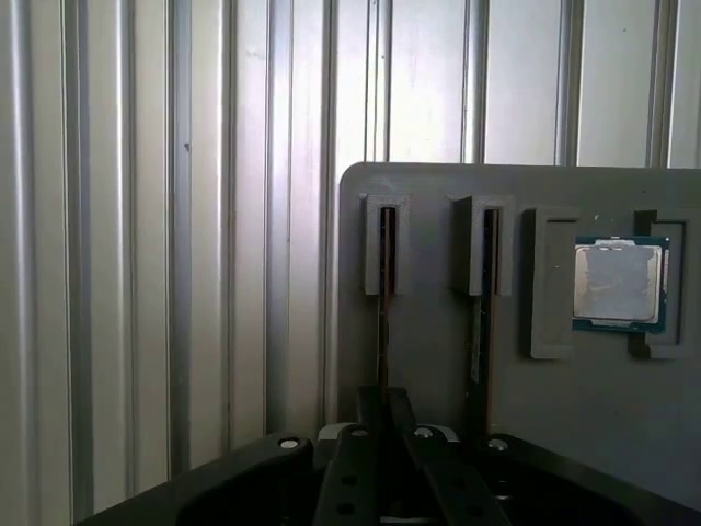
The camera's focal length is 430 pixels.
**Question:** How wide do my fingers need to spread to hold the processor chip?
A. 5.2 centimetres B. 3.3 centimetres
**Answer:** B

